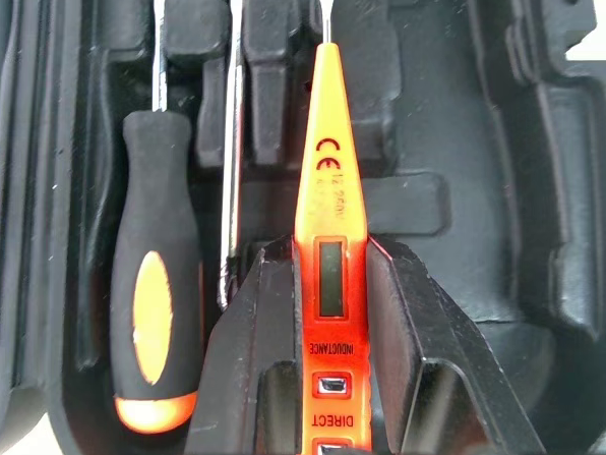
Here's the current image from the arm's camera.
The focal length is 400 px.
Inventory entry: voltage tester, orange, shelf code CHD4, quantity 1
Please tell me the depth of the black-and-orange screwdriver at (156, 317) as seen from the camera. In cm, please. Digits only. 9.6
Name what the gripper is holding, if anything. An orange tester
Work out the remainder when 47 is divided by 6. 5
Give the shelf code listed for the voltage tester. CHD4
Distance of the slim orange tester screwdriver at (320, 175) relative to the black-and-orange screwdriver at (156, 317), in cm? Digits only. 5.2
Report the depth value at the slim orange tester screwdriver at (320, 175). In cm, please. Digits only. 9.4
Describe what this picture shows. A gripper's dark jaws are around an orange tester above an open black molded case that also holds a black-and-orange screwdriver.
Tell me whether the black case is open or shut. The black case is open.
